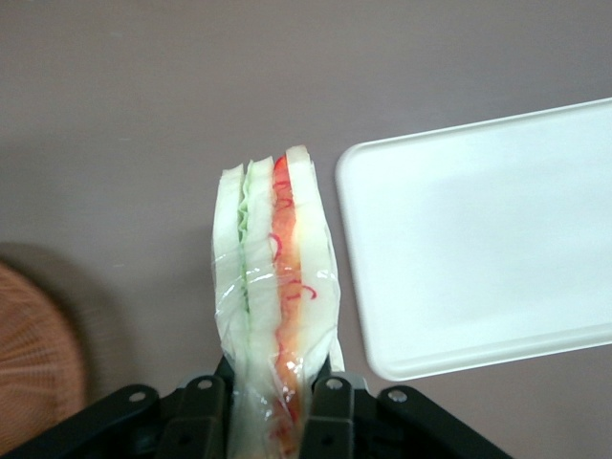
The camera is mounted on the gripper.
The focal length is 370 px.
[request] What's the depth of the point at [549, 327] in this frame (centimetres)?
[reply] Roughly 41.7 centimetres
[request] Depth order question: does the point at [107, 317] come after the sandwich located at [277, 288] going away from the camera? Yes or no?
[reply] Yes
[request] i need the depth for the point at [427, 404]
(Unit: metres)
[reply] Roughly 0.105 metres
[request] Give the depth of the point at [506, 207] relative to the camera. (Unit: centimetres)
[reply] Roughly 40.9 centimetres
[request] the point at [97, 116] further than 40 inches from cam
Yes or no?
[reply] No
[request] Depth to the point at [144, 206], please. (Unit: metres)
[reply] Roughly 0.415 metres
